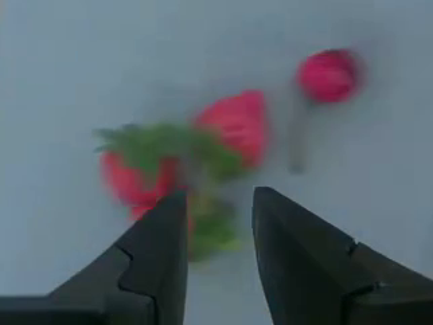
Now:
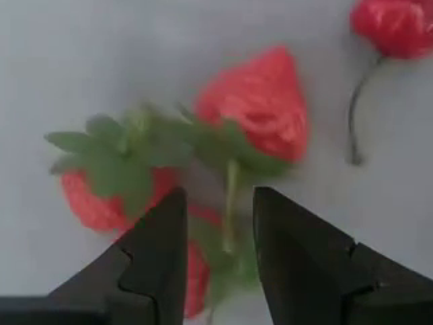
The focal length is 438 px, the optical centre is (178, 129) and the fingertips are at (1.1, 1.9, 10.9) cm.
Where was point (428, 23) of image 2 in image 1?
[340, 83]
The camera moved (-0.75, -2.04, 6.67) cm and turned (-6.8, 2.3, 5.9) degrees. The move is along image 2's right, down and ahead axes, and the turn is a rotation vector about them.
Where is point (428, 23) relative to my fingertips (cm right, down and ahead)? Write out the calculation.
In image 1: (340, 83)
Lens distortion: small
Without the rotation = (340, 83) rotated by (6.8, -2.3, -5.9) degrees = (315, 15)
Parallax in x = 315 − 428 = -113 px
Pixels from centre = 315 − 178 = 137 px
Depth = (focal length × move right − pixels from centre × move ahead) / parallax = (438 × (-0.75) − 137 × 6.67) / (-113) = (-328.5 − 913.79) / (-113) = -1242.29 / (-113) = 11.0 cm
Right of the camera = (x − centre x) × depth / focal length = (428 − 178) × 11.0 / 438 = 6.3 cm
Down from the camera = (y − centre y) × depth / focal length = (23 − 129) × 11.0 / 438 = -2.7 cm
Offset = (right, down, depth) − fingertips = (6.3, -2.7, 11.0) − (1.1, 1.9, 10.9) = (5.2, -4.6, 0.1) cm
If I closed now, would that point be between the fingertips? no
